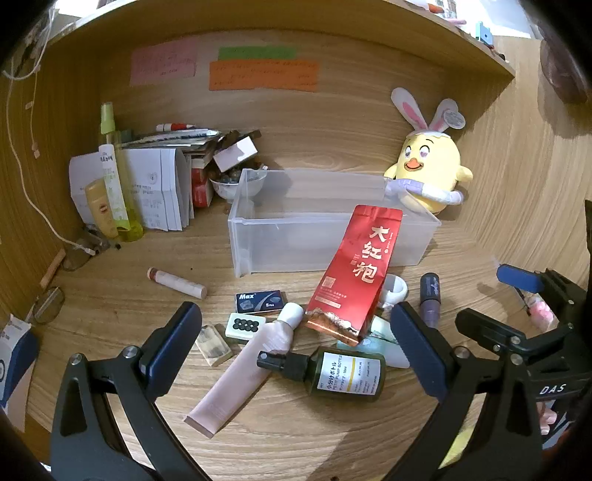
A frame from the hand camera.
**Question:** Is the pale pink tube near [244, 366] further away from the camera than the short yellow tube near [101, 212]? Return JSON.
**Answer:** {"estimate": false}

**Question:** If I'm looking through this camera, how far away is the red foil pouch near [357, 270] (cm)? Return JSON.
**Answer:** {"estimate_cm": 20.1}

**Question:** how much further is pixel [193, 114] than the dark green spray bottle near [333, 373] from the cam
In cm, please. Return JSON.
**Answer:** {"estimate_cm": 23.3}

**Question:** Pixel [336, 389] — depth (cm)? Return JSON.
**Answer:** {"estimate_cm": 13.0}

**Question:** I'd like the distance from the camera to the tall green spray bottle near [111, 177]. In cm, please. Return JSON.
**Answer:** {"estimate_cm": 23.6}

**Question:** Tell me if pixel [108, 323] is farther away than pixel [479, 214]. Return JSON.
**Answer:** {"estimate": false}

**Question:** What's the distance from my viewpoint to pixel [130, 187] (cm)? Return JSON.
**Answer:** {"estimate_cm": 27.8}

